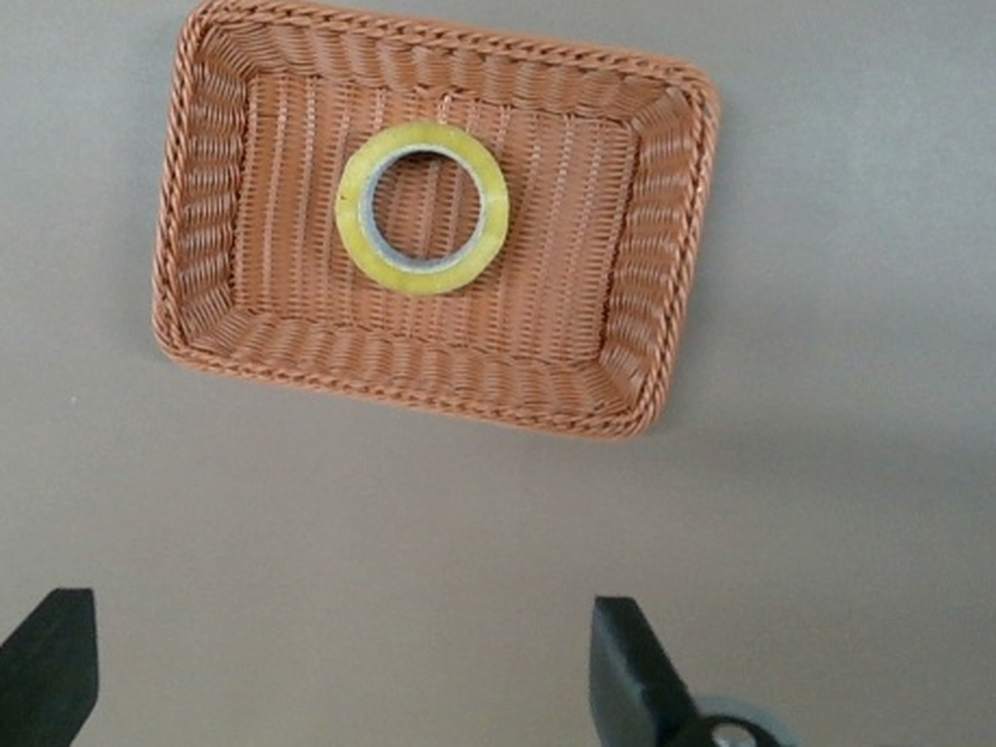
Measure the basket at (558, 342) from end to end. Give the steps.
Actual size ≈ 34.0 cm
Edges: (164, 174), (692, 257)
Size in pixels = √((692 - 164)² + (257 - 174)²) = 534 px
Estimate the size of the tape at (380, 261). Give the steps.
Actual size ≈ 11.1 cm
Edges: (423, 122), (423, 294)
Size in pixels = 294 - 122 = 172 px
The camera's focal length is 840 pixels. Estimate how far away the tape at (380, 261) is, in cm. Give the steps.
Distance = focal length · actual size / size in pixels = 840 · 11.1 / 172 = 54.2 cm
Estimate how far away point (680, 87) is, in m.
0.509
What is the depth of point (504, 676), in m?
0.639
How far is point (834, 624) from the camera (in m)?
0.613
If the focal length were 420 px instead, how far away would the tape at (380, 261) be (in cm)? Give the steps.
Distance = focal length · actual size / size in pixels = 420 · 11.1 / 172 = 27.1 cm
